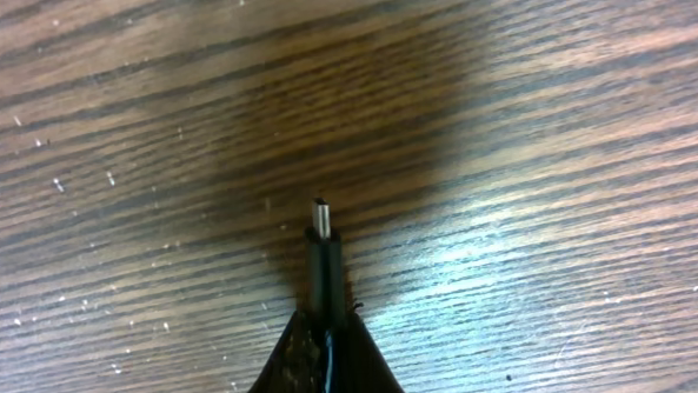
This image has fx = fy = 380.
How far from the camera would you say the spot at (174, 360) is, in millimetres? Reply in plain English. Roughly 110 mm from the viewpoint.
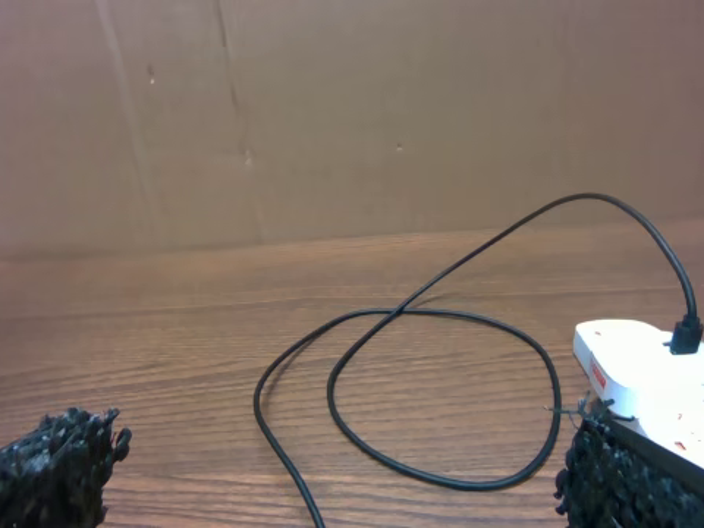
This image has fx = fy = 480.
How far from the camera would you say the spot at (420, 294) is, in millimetres? Reply in plain English. Roughly 491 mm from the viewpoint.
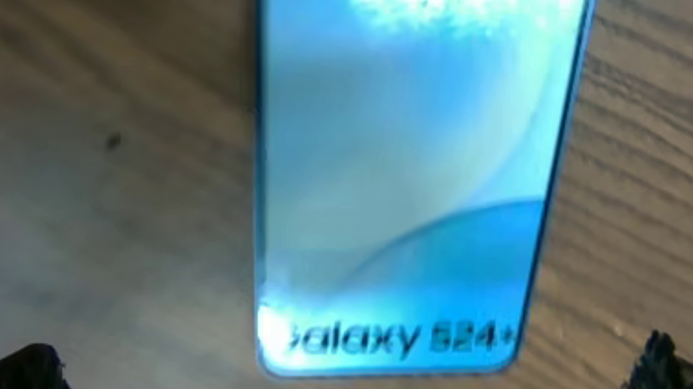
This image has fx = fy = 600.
How far from the camera would you say the spot at (492, 13) is, in millimetres? Reply in plain English. Roughly 129 mm from the viewpoint.
